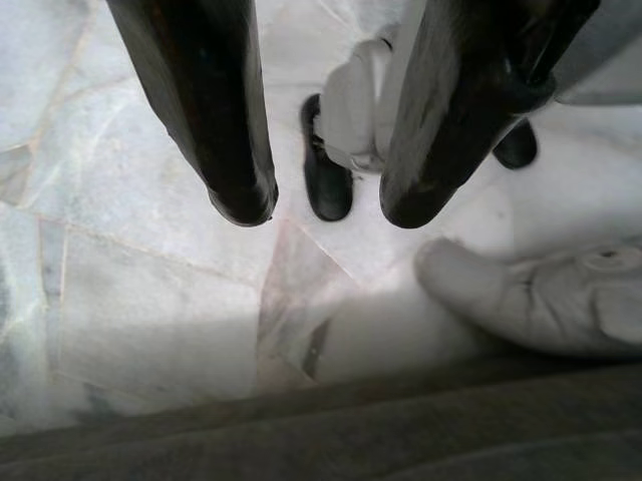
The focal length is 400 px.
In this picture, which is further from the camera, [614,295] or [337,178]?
[337,178]

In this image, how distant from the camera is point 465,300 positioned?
0.559 metres

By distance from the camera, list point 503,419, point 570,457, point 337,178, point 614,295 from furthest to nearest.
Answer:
point 337,178 → point 614,295 → point 503,419 → point 570,457

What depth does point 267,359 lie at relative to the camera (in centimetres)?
63.4

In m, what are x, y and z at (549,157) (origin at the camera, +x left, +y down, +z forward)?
(-0.360, -0.127, 0.638)

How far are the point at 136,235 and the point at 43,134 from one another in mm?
216

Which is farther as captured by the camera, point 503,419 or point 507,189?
point 507,189

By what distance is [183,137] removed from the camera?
2.57 inches

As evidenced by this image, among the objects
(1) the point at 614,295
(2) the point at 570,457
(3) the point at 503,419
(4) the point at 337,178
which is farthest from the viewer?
(4) the point at 337,178

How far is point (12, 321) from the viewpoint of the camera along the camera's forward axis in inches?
24.57

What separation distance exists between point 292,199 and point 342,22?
0.954 ft

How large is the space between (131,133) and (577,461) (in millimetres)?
671

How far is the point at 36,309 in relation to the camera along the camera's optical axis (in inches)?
24.59

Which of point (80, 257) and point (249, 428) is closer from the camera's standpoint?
point (249, 428)

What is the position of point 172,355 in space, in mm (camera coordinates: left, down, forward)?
(246, 190, 631)

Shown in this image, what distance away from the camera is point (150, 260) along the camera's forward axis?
0.626m

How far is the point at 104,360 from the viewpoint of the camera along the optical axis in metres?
0.629

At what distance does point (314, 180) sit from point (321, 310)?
20.5 cm

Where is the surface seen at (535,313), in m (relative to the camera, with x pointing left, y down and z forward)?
(-0.256, 0.094, 0.485)

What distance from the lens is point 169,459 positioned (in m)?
0.337

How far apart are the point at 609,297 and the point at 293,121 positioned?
0.478m

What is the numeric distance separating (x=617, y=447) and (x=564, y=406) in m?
0.051

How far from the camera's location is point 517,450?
0.288 metres
